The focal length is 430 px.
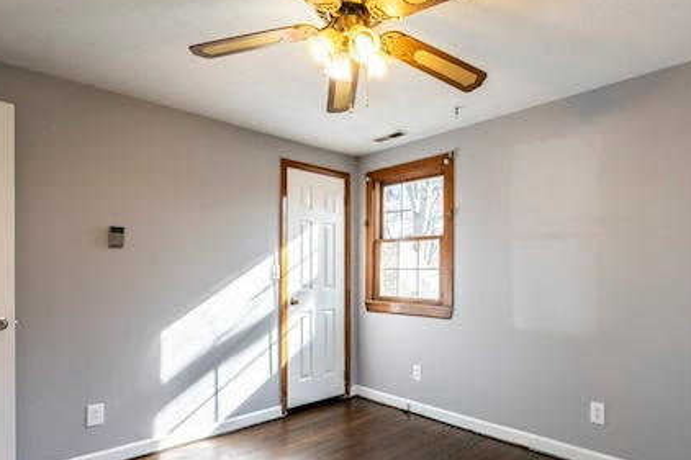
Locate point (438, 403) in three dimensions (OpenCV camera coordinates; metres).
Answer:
(0.77, 1.44, 3.40)

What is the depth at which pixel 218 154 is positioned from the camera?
3.47 m

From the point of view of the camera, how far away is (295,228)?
3844 mm

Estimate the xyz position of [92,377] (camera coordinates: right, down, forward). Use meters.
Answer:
(-1.55, 0.93, 2.82)

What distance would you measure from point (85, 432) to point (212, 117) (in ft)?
7.41

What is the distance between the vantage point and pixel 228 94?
9.78 ft

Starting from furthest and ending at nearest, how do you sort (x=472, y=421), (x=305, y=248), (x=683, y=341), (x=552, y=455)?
1. (x=305, y=248)
2. (x=472, y=421)
3. (x=552, y=455)
4. (x=683, y=341)

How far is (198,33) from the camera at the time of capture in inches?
90.7

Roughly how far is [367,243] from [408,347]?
1.07 metres

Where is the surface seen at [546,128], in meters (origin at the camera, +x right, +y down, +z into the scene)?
(1.37, -0.68, 2.88)

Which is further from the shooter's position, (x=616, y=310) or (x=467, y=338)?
(x=467, y=338)

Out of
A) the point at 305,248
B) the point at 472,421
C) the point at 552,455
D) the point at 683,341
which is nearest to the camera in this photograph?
the point at 683,341

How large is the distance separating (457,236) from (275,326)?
1673mm

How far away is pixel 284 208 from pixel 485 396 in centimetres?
222

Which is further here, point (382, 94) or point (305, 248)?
point (305, 248)

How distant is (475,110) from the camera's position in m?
3.08

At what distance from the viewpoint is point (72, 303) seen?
280 centimetres

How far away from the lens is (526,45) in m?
2.20

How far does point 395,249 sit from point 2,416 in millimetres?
2855

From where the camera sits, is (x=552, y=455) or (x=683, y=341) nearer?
(x=683, y=341)

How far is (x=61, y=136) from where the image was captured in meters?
2.87

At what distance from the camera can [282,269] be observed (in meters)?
3.73

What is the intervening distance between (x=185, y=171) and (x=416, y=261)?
6.35 ft
